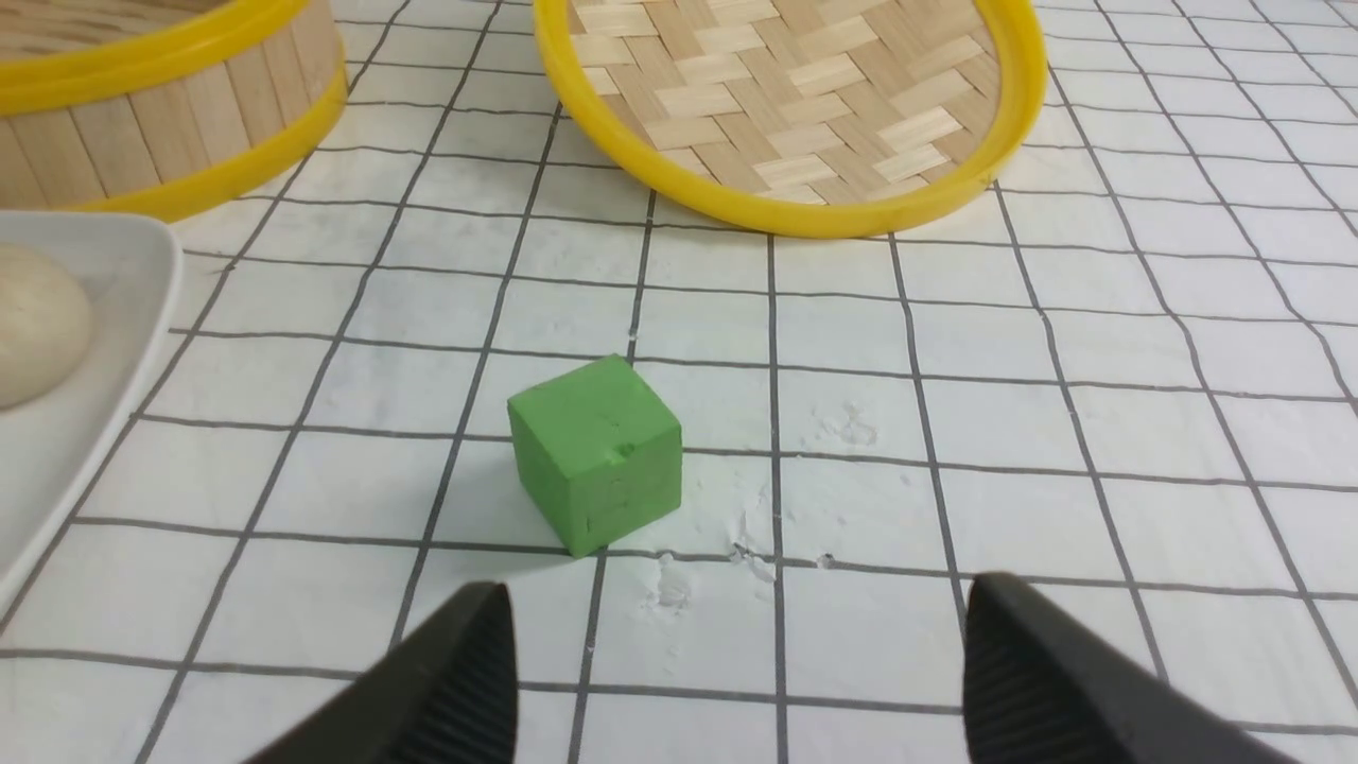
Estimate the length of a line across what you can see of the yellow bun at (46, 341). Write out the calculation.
True size ≈ 4.0 cm
Opposite edges: (46, 257), (46, 392)
Apparent size = 392 − 257 = 135 px
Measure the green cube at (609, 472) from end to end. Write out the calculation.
True size ≈ 4.6 cm
Opposite edges: (561, 375), (637, 527)
Apparent size = √((637 − 561)² + (527 − 375)²) = 170 px
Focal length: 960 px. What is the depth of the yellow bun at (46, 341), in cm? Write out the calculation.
Depth = focal length × true size / apparent size = 960 × 4.0 / 135 = 28.4 cm
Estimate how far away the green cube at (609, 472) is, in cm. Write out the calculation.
Depth = focal length × true size / apparent size = 960 × 4.6 / 170 = 26.0 cm
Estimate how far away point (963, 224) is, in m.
0.388
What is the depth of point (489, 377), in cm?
31.2
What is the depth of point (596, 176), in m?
0.404
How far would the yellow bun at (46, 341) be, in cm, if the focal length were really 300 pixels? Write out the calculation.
Depth = focal length × true size / apparent size = 300 × 4.0 / 135 = 8.9 cm
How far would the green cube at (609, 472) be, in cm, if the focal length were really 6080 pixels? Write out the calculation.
Depth = focal length × true size / apparent size = 6080 × 4.6 / 170 = 164.5 cm
